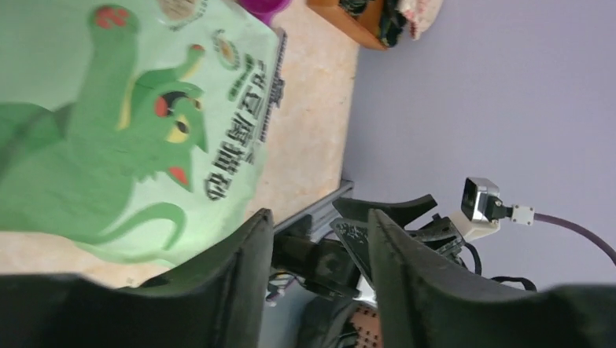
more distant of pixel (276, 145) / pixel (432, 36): Pixel (432, 36).
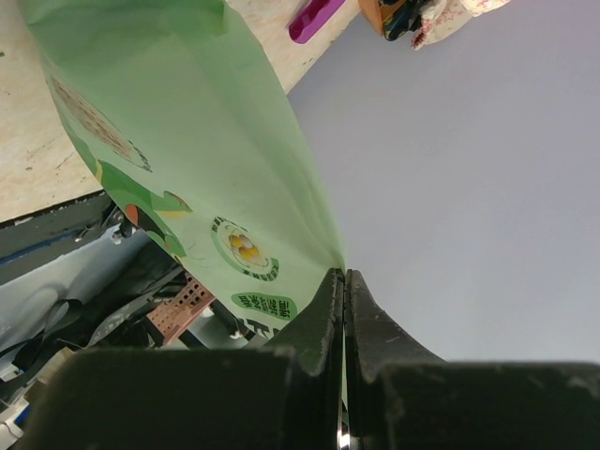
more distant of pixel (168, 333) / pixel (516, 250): Pixel (168, 333).
